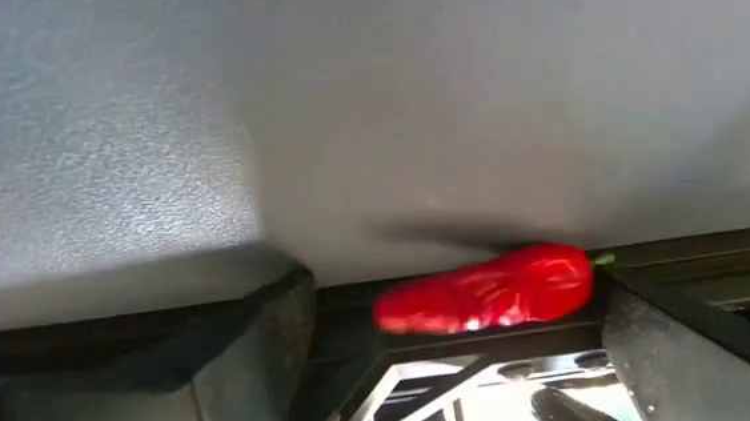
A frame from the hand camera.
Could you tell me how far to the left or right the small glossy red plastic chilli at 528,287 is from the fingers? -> 1.5 centimeters right
